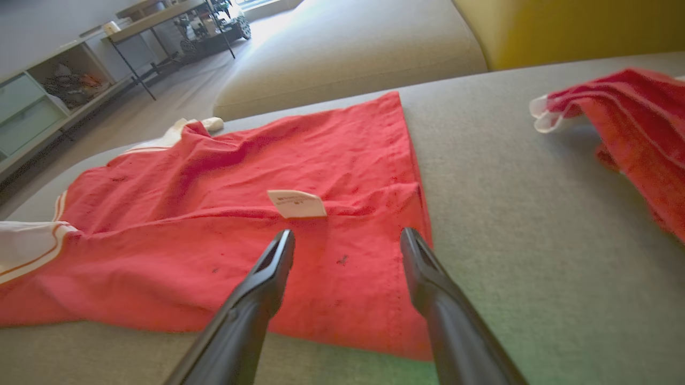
| the white label seen at (296, 203) longest visible dimension (cm) | 3.1 |
| Distance (the yellow backrest seen at (562, 27), the white label seen at (296, 203)) (cm) | 42.5 |
| farther item, the white label seen at (296, 203) vs the yellow backrest seen at (562, 27) | yellow backrest |
